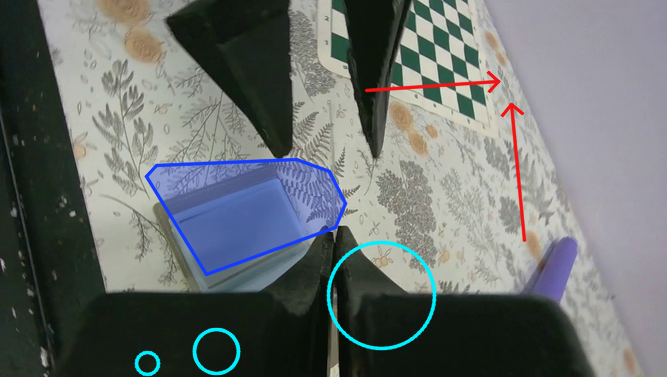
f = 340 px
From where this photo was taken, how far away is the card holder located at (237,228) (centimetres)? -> About 26.3 cm.
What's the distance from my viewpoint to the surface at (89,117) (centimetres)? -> About 23.9 cm.
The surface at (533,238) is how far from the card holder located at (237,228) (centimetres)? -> About 45.6 cm.
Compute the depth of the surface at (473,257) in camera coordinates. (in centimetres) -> About 42.3 cm.
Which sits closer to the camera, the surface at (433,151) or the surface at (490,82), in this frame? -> The surface at (433,151).
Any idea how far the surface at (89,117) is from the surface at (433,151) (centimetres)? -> About 36.4 cm.
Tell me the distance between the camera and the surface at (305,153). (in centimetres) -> About 33.2 cm.
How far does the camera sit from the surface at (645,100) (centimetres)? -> About 51.7 cm.
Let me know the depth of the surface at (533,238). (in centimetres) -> About 51.5 cm.
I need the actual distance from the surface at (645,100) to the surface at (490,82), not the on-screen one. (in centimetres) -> About 22.4 cm.
